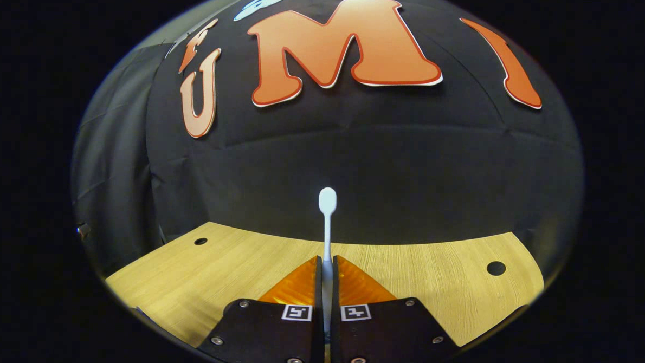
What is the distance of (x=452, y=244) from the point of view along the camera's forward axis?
0.301 m

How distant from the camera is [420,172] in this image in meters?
0.275

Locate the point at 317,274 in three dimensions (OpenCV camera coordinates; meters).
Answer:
(-0.004, 0.075, 0.107)

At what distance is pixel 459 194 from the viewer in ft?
0.845

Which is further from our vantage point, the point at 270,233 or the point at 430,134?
the point at 270,233

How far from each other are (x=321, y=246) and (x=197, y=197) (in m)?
0.592

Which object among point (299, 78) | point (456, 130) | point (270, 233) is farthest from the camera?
point (270, 233)

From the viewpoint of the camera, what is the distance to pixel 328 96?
0.275 meters

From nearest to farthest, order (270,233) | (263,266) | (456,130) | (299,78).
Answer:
1. (456,130)
2. (299,78)
3. (263,266)
4. (270,233)

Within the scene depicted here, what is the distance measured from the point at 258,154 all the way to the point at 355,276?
366 mm

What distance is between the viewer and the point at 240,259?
15.37 inches

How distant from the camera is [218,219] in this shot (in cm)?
61.9

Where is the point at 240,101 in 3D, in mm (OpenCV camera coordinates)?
(-196, -219, 342)

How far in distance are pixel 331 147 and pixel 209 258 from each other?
487 mm

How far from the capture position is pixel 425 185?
28.1 cm

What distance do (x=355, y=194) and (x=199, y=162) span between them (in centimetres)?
54.8

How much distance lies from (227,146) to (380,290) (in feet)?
1.586

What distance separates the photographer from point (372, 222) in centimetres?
36.0

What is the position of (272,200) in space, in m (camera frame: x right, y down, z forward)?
(-0.129, 0.056, 0.438)

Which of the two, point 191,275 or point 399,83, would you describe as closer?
point 399,83

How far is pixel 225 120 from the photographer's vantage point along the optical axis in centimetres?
38.4

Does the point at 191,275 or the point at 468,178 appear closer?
the point at 468,178

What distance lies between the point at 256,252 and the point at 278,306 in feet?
1.400
